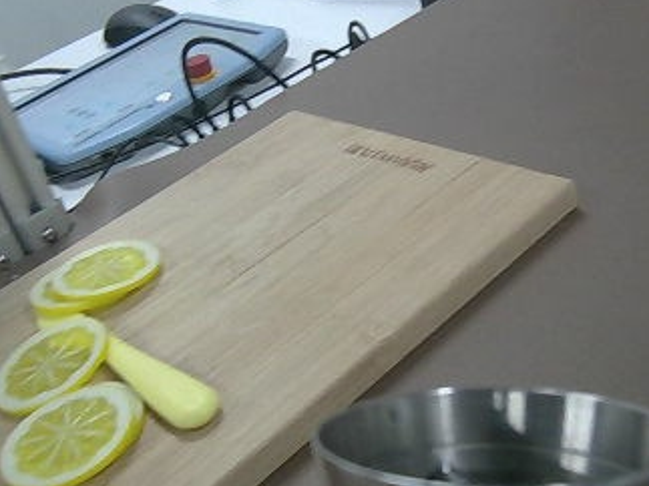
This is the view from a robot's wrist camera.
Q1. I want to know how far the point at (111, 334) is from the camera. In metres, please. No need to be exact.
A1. The camera is 0.48 metres from the point at (111, 334).

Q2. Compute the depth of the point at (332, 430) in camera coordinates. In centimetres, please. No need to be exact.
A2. 13 centimetres.

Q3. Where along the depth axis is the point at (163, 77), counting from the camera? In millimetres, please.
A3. Looks like 1057 millimetres.

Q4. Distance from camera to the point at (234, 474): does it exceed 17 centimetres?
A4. yep

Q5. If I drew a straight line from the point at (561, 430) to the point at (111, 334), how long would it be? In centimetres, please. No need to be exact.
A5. Looks like 37 centimetres.

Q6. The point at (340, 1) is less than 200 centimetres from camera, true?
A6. yep

